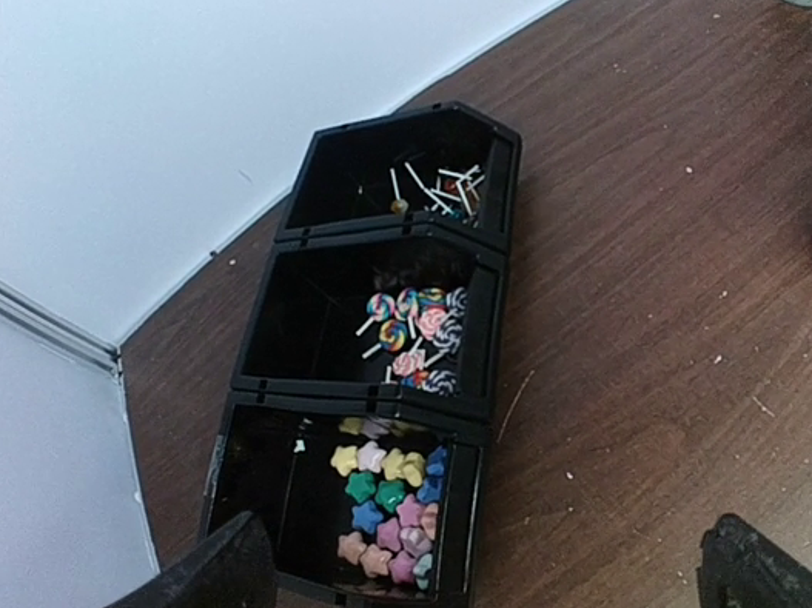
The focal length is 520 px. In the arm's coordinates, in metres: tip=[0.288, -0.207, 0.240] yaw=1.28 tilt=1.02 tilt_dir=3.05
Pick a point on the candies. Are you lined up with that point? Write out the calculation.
Candies: at (389, 504)
Going straight down, the gripper lands at: (607, 564)
Error right in the image ≈ -0.140 m
Error up in the image ≈ 0.044 m
Image right, in the arm's axes = (cos(yaw), sin(yaw)) = (cos(1.28), sin(1.28)) = (0.287, 0.958)
Image up, in the arm's axes = (-sin(yaw), cos(yaw)) = (-0.958, 0.287)
Move = error right × image right + error up × image up = -0.140 × (0.287, 0.958) + 0.044 × (-0.958, 0.287) = (-0.082, -0.121) m
Target = tip + move = (0.288, -0.207) + (-0.082, -0.121) = (0.206, -0.328) m
Distance to move = √((-0.082)² + (-0.121)²) = 0.146 m
Lined up (within 0.02 m)? 0.146 ≥ 0.02, so no
